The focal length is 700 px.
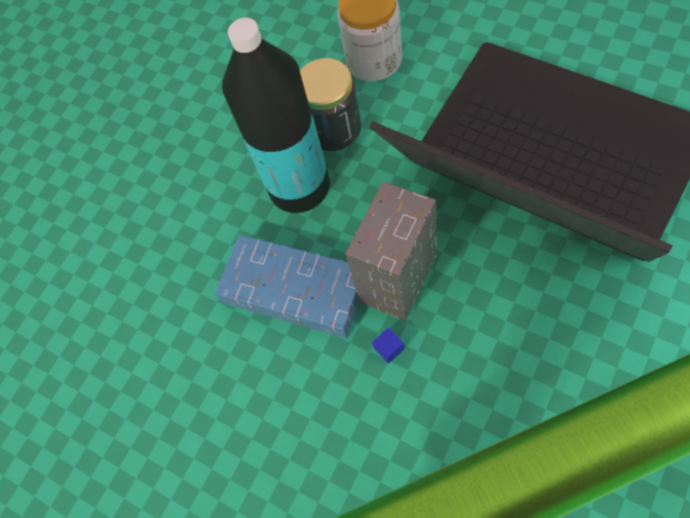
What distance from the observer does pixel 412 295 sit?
84.5 centimetres

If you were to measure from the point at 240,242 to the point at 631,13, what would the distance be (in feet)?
2.108

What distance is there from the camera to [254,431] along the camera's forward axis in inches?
32.95

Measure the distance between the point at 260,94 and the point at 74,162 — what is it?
44.5 cm

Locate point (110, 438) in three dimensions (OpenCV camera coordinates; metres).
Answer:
(-0.294, 0.224, 0.854)

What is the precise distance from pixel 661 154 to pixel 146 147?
2.325ft

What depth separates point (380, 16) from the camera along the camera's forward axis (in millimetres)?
912

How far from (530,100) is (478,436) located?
458 mm

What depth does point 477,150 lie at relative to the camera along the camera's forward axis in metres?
0.941

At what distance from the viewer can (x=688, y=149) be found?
90.6 cm

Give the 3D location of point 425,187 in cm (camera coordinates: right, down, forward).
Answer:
(10.8, -9.6, 94.2)

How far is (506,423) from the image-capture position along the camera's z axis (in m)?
0.807

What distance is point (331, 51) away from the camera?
1.055 metres

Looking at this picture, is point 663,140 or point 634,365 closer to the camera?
point 634,365

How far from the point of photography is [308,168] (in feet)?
2.841

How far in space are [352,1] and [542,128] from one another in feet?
0.998

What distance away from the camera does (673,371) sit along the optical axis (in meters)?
0.446

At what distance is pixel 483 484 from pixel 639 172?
2.035 feet

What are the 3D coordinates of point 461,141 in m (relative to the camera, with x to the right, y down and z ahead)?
(0.156, -0.159, 0.949)
